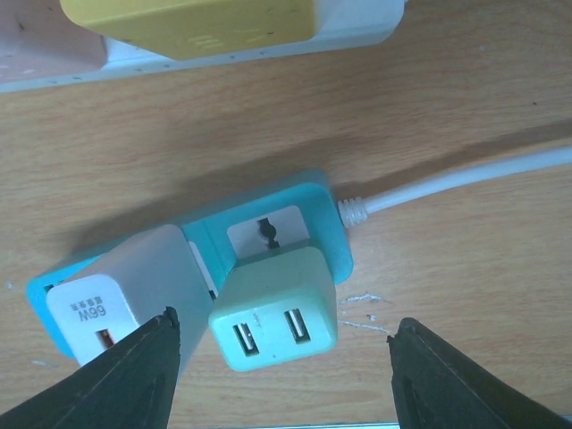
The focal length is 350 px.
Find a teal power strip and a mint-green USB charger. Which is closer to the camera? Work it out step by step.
Teal power strip: at (313, 210), depth ≈ 14.8 cm
Mint-green USB charger: at (273, 308), depth ≈ 11.1 cm
Depths: 11.1 < 14.8
Closer to the camera: mint-green USB charger
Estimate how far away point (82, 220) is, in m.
0.192
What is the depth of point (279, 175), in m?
0.176
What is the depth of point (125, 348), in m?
0.071
